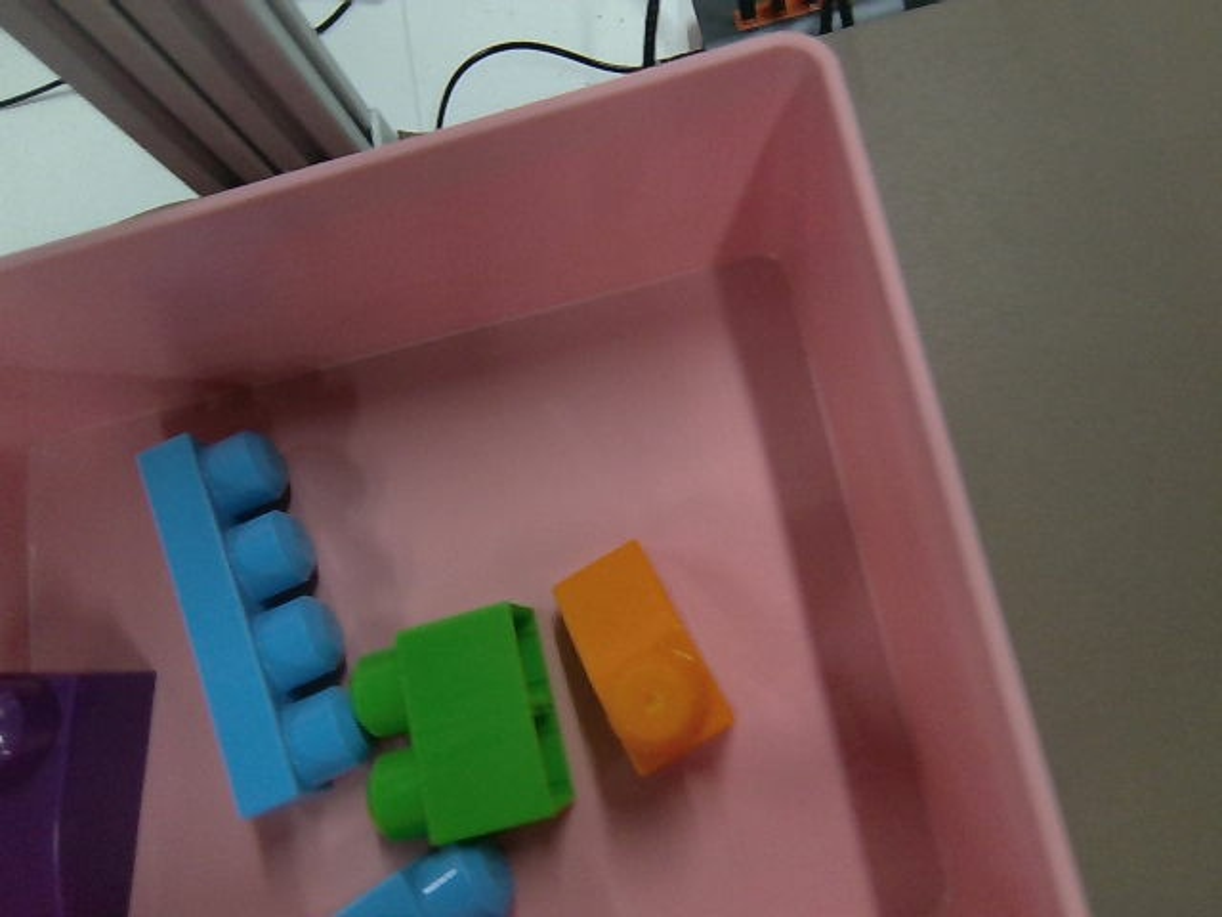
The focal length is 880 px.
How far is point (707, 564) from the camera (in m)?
0.295
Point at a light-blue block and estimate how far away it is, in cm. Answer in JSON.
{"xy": [291, 734], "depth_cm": 27.5}
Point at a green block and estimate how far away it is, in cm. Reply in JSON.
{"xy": [461, 686], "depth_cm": 26.7}
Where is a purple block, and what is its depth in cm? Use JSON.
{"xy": [73, 730], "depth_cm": 28.6}
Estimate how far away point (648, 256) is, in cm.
30.6
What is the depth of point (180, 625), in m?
0.323
